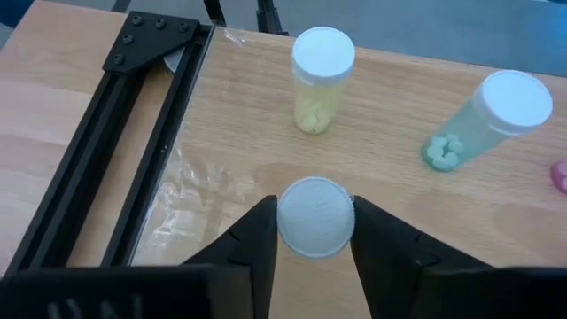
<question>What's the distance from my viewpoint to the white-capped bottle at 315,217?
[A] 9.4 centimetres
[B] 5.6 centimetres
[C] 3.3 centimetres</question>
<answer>[A] 9.4 centimetres</answer>
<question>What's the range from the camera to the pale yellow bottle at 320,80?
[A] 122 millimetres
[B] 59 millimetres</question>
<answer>[A] 122 millimetres</answer>
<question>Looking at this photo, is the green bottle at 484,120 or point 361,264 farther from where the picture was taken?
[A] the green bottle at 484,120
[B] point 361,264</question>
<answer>[A] the green bottle at 484,120</answer>
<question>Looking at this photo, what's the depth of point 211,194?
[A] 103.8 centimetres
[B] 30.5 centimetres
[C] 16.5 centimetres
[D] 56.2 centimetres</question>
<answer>[C] 16.5 centimetres</answer>
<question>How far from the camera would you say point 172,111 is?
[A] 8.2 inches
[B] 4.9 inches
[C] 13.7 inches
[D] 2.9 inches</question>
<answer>[A] 8.2 inches</answer>
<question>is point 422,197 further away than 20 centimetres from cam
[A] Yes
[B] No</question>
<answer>[B] No</answer>
